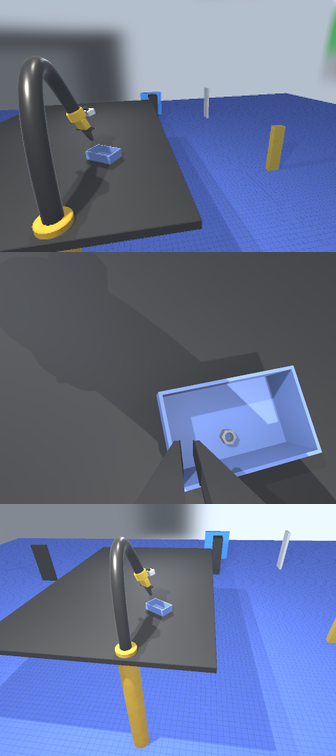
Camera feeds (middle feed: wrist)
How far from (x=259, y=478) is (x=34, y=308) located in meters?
0.282

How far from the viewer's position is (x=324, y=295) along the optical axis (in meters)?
0.215

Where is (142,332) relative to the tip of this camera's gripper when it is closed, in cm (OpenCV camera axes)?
(-3.7, -8.8, 8.4)

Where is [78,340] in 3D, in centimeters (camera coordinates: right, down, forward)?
(-9.1, -3.8, 17.2)

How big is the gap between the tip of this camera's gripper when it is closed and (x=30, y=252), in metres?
0.253

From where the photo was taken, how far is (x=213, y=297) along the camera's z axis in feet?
0.646

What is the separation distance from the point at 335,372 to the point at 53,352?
0.308m

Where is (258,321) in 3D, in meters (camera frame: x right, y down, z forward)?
(0.105, -0.066, 0.198)

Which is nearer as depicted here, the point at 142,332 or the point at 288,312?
the point at 142,332

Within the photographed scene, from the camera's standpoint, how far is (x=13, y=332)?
16.6cm

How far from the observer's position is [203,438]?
16.4 centimetres

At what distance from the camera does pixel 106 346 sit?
0.569ft

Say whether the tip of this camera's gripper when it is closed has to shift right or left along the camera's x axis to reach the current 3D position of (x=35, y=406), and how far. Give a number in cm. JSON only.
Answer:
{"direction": "left", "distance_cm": 13.3}

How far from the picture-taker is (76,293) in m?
0.180

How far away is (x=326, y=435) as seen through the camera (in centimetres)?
18.1

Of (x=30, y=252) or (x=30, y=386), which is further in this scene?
(x=30, y=252)

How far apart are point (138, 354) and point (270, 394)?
145mm

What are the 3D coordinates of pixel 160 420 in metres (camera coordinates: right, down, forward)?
(-0.007, 0.042, 0.166)

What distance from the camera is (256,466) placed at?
13.3 cm

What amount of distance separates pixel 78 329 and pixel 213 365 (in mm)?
144

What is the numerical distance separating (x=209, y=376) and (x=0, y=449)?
20.2 cm

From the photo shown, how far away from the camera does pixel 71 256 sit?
18.7cm

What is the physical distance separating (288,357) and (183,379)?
0.414 ft
